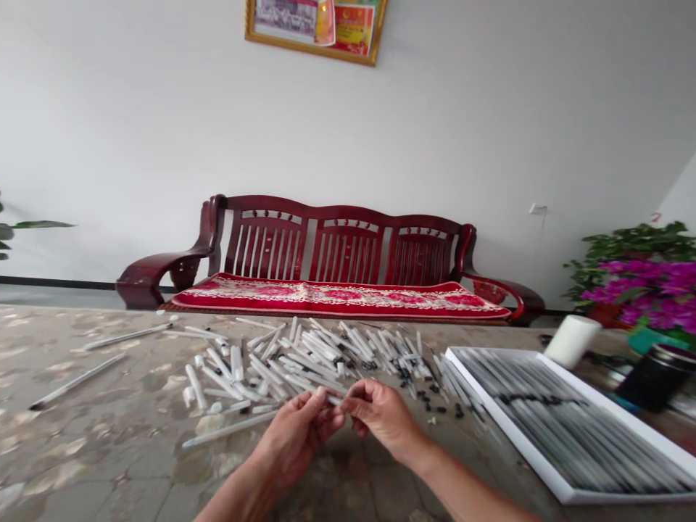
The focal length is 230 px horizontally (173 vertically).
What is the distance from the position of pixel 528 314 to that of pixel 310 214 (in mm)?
1361

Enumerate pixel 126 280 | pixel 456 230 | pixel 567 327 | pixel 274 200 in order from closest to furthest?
pixel 567 327
pixel 126 280
pixel 274 200
pixel 456 230

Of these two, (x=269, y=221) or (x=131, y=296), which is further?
(x=269, y=221)

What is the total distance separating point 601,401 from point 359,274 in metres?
1.120

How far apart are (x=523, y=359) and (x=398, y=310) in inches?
20.37

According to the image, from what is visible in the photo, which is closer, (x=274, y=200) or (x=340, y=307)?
(x=340, y=307)

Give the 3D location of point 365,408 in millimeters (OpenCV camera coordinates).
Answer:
(22, 255, 303)

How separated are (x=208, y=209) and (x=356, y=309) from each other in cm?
106.4

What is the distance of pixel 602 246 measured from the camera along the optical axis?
1.723m

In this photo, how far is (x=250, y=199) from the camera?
133.1 cm

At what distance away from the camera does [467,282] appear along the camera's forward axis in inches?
60.94

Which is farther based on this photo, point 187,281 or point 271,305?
point 187,281

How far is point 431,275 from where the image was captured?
1603 mm

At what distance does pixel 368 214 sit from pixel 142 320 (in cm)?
124.2

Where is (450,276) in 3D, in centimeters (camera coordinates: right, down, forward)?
(74.1, 14.8, 165.6)

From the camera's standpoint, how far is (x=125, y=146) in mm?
1427

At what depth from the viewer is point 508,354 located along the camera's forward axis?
0.582 metres

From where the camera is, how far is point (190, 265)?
1.130m

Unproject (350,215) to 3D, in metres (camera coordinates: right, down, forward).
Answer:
(0.014, -0.386, 1.446)

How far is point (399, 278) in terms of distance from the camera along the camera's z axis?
1.558 m

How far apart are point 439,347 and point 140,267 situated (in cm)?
110.7

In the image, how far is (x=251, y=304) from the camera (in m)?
0.950

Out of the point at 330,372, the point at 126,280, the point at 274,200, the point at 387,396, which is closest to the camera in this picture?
the point at 387,396
